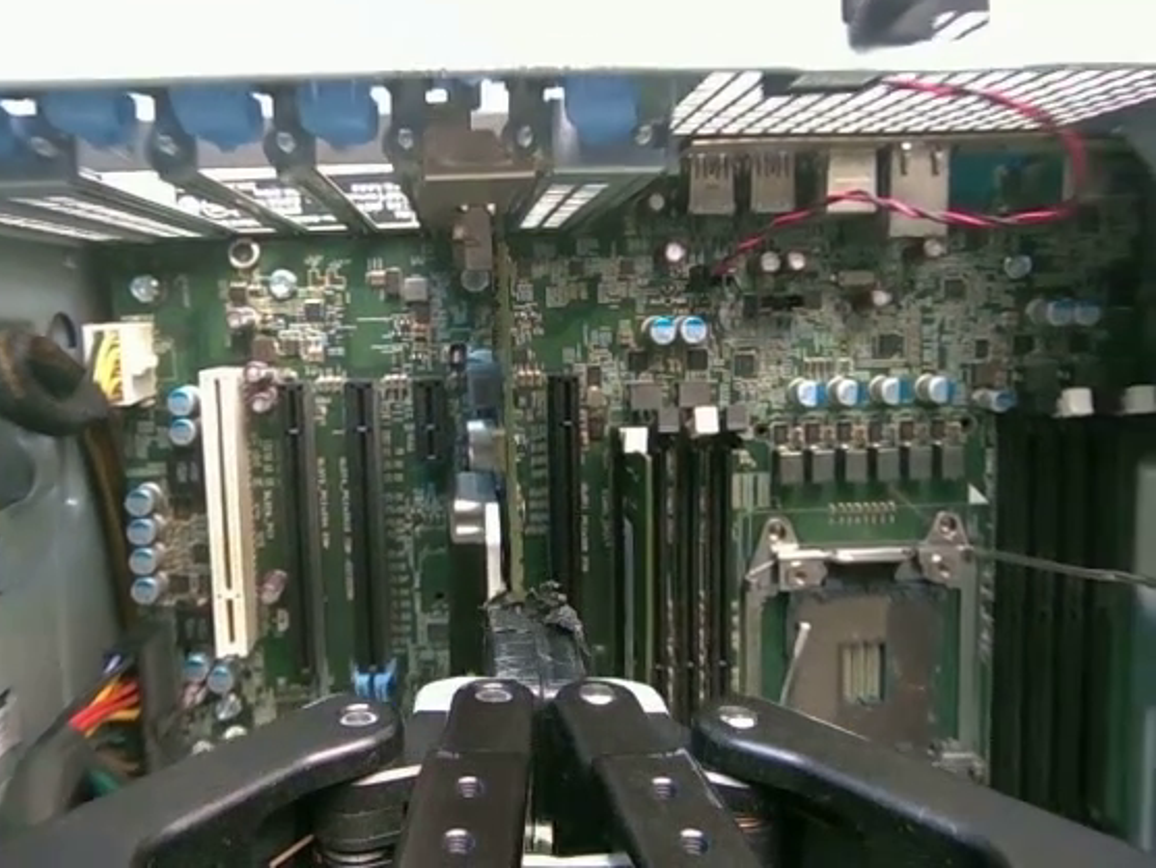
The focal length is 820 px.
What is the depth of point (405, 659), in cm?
25.8
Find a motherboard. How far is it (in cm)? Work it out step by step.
Pixel: (714, 441)
Edges: (129, 459), (993, 459)
Apparent span = 993 - 129 = 864 px
Physical span ~ 27.2 cm
Distance = focal length * physical span / apparent span = 820 * 27.2 / 864 = 25.8 cm
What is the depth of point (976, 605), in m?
0.262
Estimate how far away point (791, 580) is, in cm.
25.5
